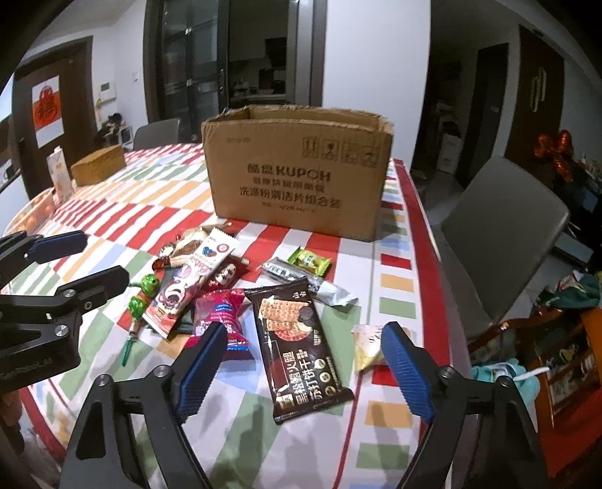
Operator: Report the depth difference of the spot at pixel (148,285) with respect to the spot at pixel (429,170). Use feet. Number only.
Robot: -8.6
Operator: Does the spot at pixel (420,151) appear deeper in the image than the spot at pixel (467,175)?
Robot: yes
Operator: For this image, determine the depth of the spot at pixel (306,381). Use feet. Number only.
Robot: 0.5
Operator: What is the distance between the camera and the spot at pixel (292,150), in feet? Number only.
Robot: 0.8
